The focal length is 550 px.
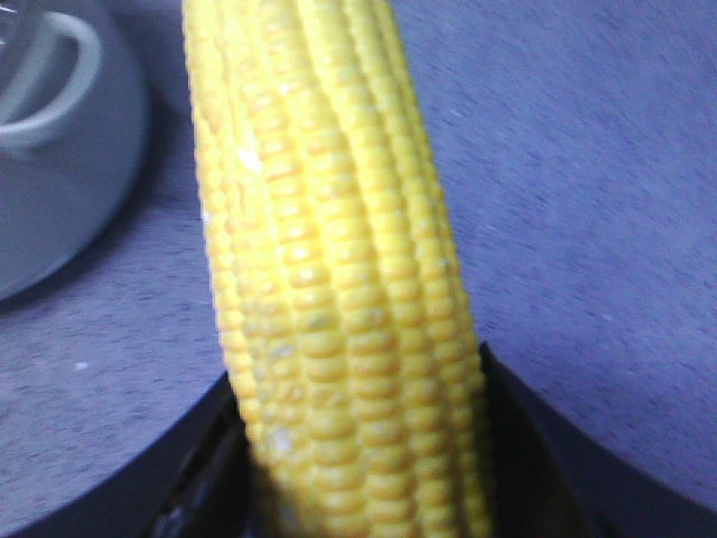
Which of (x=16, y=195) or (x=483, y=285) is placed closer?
(x=16, y=195)

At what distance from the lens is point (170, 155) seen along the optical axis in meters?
0.389

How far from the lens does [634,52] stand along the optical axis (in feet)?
1.273

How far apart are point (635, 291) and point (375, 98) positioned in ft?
0.919

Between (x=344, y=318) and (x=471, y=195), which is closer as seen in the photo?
(x=344, y=318)

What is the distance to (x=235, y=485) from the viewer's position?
73 millimetres

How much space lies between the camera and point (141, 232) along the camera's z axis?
0.366 metres

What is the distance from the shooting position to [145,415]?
319 mm

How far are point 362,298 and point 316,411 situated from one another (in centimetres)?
1.9

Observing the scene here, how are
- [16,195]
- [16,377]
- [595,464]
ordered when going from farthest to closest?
[16,377]
[16,195]
[595,464]

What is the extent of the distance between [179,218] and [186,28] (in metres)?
0.278

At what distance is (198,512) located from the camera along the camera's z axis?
0.225 ft

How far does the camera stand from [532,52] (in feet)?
1.299

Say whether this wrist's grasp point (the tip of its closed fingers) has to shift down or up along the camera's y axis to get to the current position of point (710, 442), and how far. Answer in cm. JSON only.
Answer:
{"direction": "down", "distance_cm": 6.4}

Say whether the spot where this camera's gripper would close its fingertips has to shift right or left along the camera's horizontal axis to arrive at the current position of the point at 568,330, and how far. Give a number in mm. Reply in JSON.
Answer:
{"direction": "right", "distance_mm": 119}

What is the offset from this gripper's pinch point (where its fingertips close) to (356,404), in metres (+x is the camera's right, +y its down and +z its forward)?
(-0.003, -0.009, -0.029)

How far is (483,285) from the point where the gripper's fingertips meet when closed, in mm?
228

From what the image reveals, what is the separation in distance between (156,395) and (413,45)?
0.297 metres

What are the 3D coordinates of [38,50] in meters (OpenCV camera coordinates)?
(-0.145, -0.094, 0.254)

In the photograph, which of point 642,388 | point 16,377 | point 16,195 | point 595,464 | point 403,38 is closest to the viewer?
point 595,464

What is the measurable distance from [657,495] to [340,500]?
0.043 metres

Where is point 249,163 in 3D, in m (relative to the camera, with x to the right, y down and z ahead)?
(-0.018, -0.016, 0.092)

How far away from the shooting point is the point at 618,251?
332 mm

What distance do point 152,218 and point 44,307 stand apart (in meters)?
0.086

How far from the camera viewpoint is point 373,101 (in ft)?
0.315

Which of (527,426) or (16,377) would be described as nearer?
(527,426)

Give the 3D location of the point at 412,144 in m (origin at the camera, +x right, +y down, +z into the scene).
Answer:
(0.010, -0.020, 0.098)
